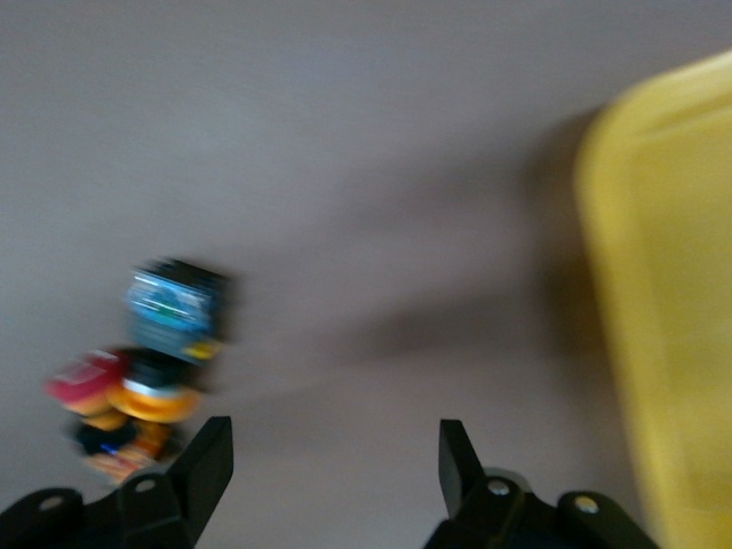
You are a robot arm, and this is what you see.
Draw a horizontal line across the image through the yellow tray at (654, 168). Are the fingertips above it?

no

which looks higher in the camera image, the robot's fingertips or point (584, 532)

the robot's fingertips

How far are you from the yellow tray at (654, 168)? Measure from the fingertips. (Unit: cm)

approximately 18.6 centimeters

